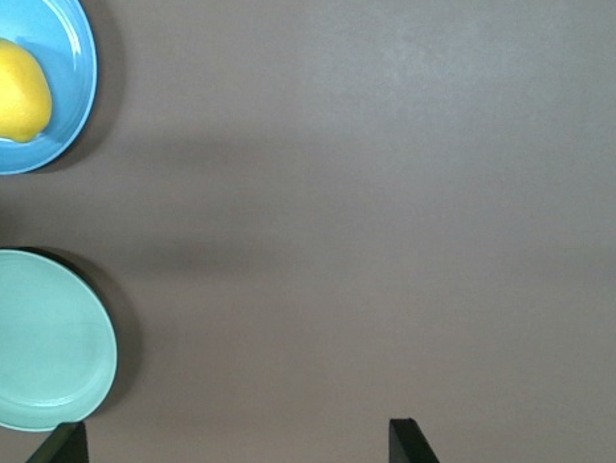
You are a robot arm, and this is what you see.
Input: If you swept your gaze across the photo from one side edge to the other, which edge, right or left, should you start from to reach the lemon at (7, 88) as early as possible?
1: left
2: right
Output: 1
Input: Could a small rightward step, from the camera's view, help line the gripper up with the lemon at (7, 88)?
1: no
2: yes
Output: 1
